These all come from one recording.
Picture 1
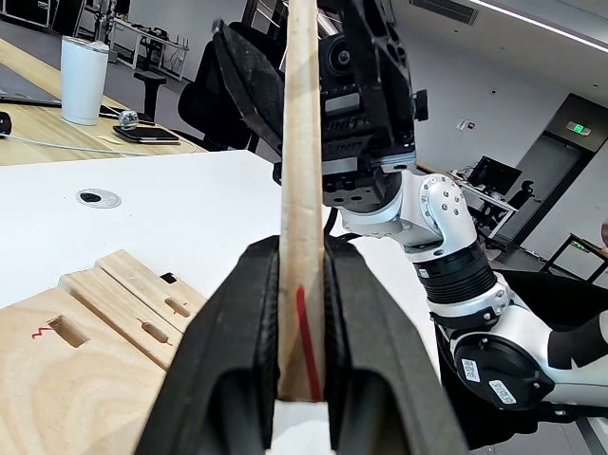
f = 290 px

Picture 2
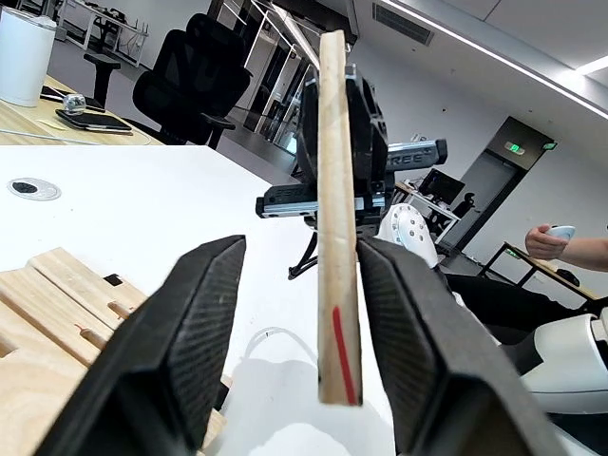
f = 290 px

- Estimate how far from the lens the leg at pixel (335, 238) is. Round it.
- 9 cm
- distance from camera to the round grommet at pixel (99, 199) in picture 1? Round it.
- 44 cm
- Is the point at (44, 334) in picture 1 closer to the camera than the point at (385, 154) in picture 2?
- no
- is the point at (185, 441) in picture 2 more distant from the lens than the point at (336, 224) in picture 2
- no
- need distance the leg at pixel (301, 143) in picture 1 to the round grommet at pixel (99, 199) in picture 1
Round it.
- 47 cm
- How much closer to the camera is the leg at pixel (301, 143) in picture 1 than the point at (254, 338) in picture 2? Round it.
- 28 cm
